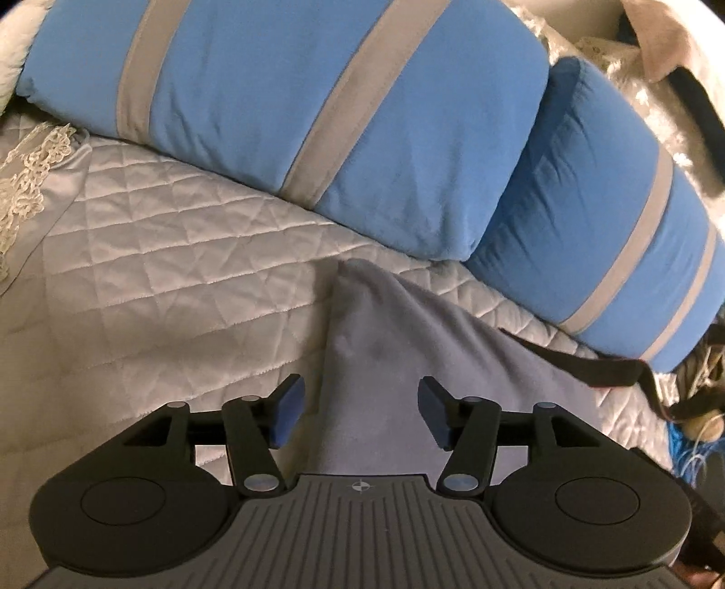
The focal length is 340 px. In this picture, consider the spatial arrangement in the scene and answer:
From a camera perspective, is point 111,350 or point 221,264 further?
point 221,264

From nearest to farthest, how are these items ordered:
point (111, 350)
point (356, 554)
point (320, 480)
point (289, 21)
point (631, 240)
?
point (356, 554) → point (320, 480) → point (111, 350) → point (289, 21) → point (631, 240)

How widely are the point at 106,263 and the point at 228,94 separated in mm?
180

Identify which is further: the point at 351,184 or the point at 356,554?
the point at 351,184

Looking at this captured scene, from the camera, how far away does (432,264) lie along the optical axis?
0.38 meters

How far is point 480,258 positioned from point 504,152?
5.24 inches

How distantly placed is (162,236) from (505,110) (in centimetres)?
35.3

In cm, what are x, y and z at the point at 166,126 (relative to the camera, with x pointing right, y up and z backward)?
(-19.0, 17.5, -25.6)

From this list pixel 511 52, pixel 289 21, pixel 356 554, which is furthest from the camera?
pixel 511 52

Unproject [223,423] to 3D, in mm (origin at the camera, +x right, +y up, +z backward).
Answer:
(-39, -34, -86)

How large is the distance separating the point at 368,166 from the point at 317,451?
0.807ft

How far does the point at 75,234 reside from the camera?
0.21 metres

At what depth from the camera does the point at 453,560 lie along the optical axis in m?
0.04

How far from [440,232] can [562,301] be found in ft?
0.67

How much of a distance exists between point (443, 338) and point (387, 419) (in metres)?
0.08

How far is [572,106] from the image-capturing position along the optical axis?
276 mm

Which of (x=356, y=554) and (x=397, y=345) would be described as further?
(x=397, y=345)

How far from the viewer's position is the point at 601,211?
318 mm

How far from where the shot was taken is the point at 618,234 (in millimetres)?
329

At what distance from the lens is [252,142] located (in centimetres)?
28.0

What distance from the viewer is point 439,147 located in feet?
0.95

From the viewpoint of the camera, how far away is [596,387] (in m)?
0.39

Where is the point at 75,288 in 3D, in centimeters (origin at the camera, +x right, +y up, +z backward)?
(-21.9, 1.2, -19.1)
